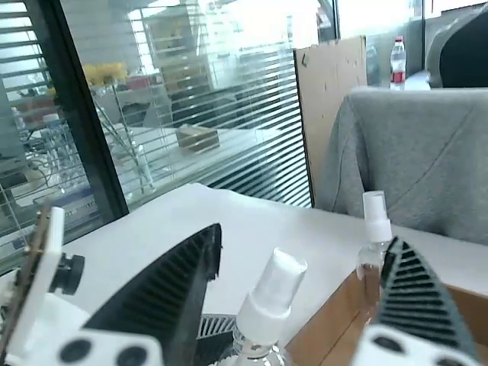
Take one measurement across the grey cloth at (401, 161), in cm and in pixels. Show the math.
Physical span ~ 19.5 cm
Endpoints: (401, 225), (402, 92)
Apparent span = sqrt((402 - 401)**2 + (225 - 92)**2) = 133 px
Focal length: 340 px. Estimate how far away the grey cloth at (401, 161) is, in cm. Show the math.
Distance from the camera = focal length * physical span / apparent span = 340 * 19.5 / 133 = 49.8 cm
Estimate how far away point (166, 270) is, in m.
0.100
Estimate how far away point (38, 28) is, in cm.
65.8
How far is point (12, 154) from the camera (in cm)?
66.3
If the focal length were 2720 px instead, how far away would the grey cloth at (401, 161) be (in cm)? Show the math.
Distance from the camera = focal length * physical span / apparent span = 2720 * 19.5 / 133 = 398.8 cm
